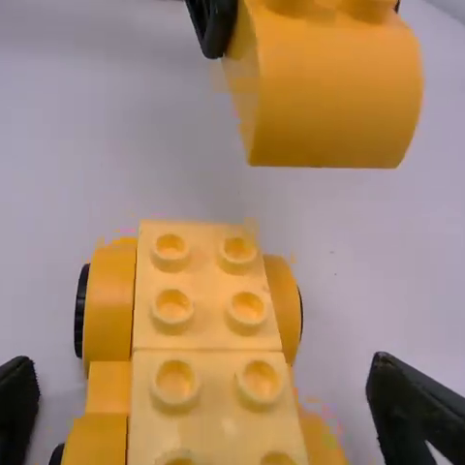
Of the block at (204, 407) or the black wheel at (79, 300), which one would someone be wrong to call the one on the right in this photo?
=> the black wheel
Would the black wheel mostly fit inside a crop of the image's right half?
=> no
